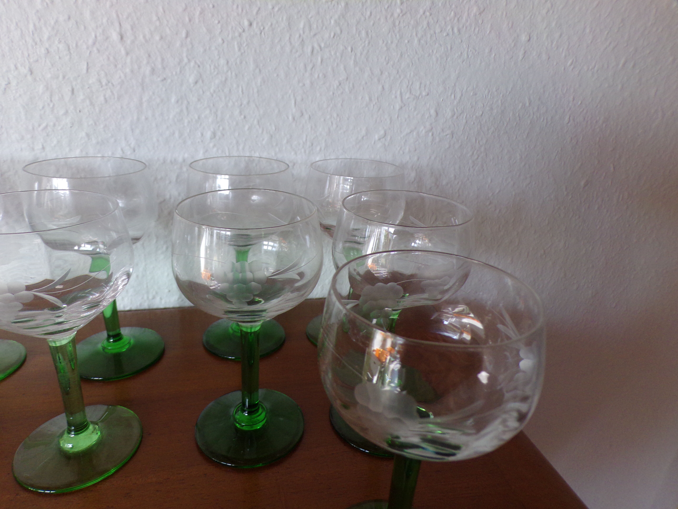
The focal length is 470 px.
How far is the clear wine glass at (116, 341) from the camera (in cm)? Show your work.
Endpoints: (78, 156), (139, 373)
Physical size: about 15.3 cm
Size in pixels = sqrt((139 - 78)^2 + (373 - 156)^2) = 225 px
Depth = focal length * physical size / size in pixels = 470 * 15.3 / 225 = 32.0 cm
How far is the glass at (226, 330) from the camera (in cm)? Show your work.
Endpoints: (236, 155), (236, 360)
Physical size: about 15.2 cm
Size in pixels = 360 - 155 = 205 px
Depth = focal length * physical size / size in pixels = 470 * 15.2 / 205 = 34.8 cm
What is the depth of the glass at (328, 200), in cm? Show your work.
Endpoints: (401, 169), (308, 336)
Physical size: about 14.8 cm
Size in pixels = sqrt((401 - 308)^2 + (336 - 169)^2) = 191 px
Depth = focal length * physical size / size in pixels = 470 * 14.8 / 191 = 36.4 cm
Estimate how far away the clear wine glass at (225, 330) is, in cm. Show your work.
Endpoints: (237, 156), (237, 360)
Physical size: about 15.2 cm
Size in pixels = 360 - 156 = 204 px
Depth = focal length * physical size / size in pixels = 470 * 15.2 / 204 = 35.0 cm
